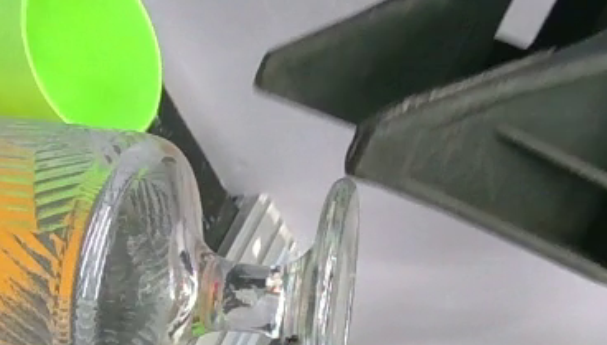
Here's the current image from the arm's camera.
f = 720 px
how far away is the spot at pixel <164, 226> from the camera in this shot
Answer in cm. Use a full sentence. -> From the lens, the spot at pixel <164, 226> is about 14.9 centimetres away.
how far away is the spot at pixel <187, 12> from the camera in this shot
Answer in cm. Use a full sentence. -> From the lens, the spot at pixel <187, 12> is about 60.4 centimetres away.
how far away is the spot at pixel <93, 259> from the camera in this shot
Answer in cm. Use a full sentence. -> From the lens, the spot at pixel <93, 259> is about 13.1 centimetres away.
how far away is the spot at pixel <182, 299> from the camera in this shot
Answer in cm. Use a full sentence. -> From the lens, the spot at pixel <182, 299> is about 15.1 centimetres away.
how far away is the spot at pixel <355, 119> from the camera in this shot
Answer in cm. Use a full sentence. -> From the lens, the spot at pixel <355, 119> is about 24.6 centimetres away.
how far away is the spot at pixel <571, 190> from the camera in this shot
Answer in cm. Use a full sentence. -> From the lens, the spot at pixel <571, 190> is about 18.8 centimetres away.
Say how far the spot at pixel <129, 152> is from the spot at pixel <571, 190>. Answer in cm. Use a full sentence. -> The spot at pixel <571, 190> lies at a distance from the spot at pixel <129, 152> of about 11.4 centimetres.
Quick one: depth of the spot at pixel <129, 152>? Answer in cm. Use a full sentence. -> The picture puts the spot at pixel <129, 152> at a depth of 14.6 centimetres.
